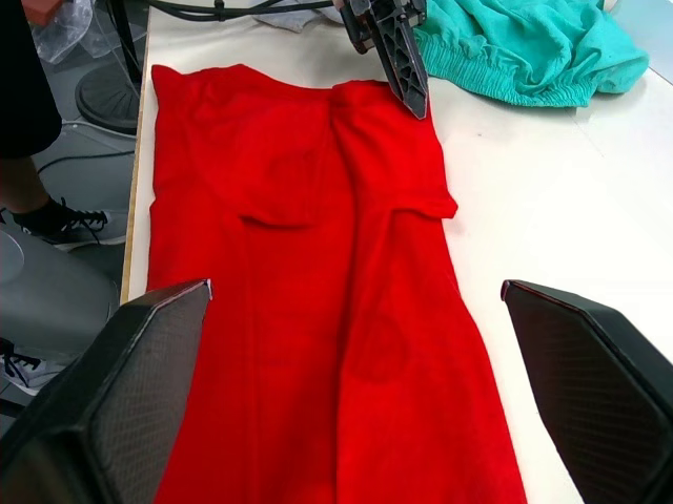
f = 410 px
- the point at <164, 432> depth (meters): 0.073
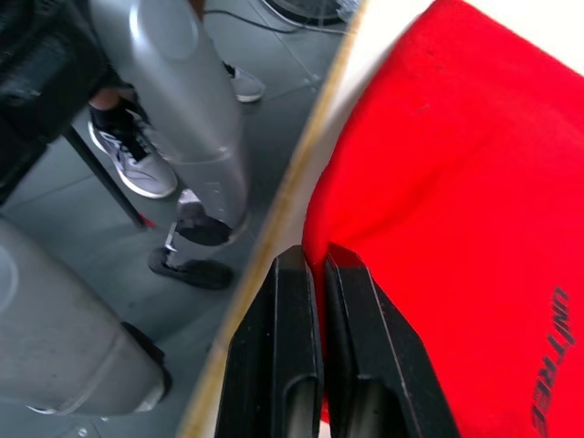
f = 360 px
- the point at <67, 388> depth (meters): 0.280
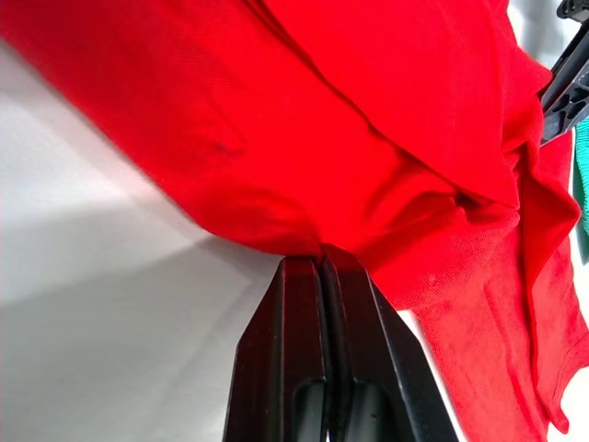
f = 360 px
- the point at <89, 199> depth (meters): 0.079
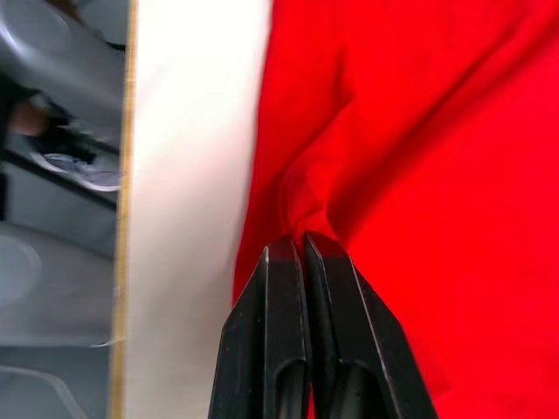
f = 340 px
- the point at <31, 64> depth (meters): 0.318
